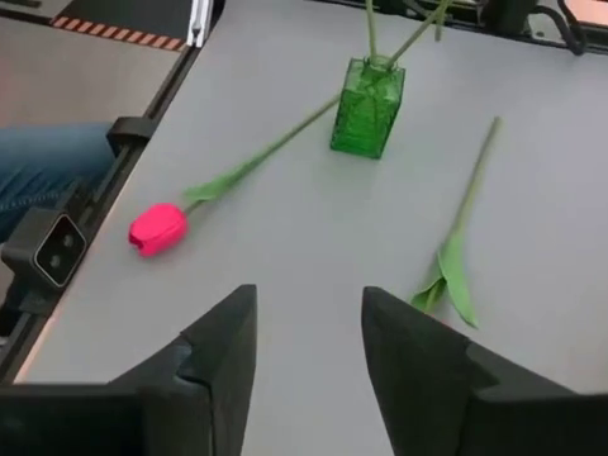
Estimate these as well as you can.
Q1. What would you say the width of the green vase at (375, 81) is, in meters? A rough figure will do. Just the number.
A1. 0.05

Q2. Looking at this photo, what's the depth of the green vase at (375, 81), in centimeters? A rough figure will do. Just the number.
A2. 35

